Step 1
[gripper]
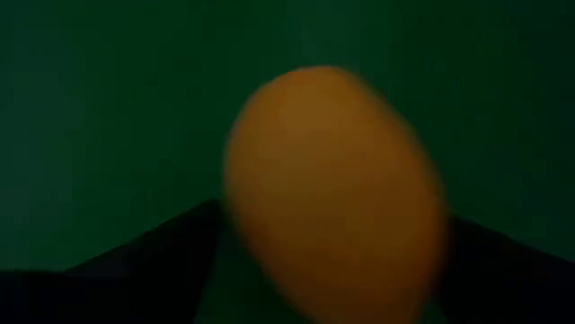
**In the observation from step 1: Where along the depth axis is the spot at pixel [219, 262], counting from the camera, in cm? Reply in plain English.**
The z-distance from the camera to the spot at pixel [219, 262] is 11.1 centimetres.

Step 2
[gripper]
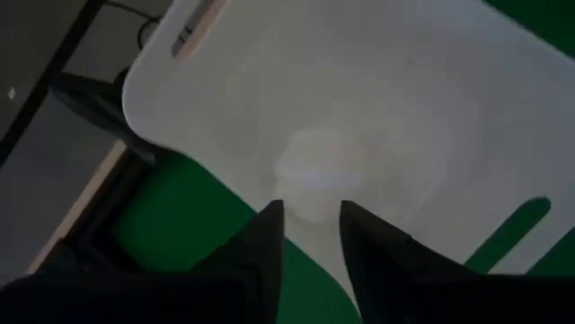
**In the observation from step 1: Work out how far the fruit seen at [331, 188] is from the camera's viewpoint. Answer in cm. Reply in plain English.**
The estimated depth of the fruit seen at [331, 188] from the camera is 7.3 centimetres.

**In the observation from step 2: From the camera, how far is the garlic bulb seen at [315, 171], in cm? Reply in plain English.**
Relative to the camera, the garlic bulb seen at [315, 171] sits at a depth of 20.5 centimetres.

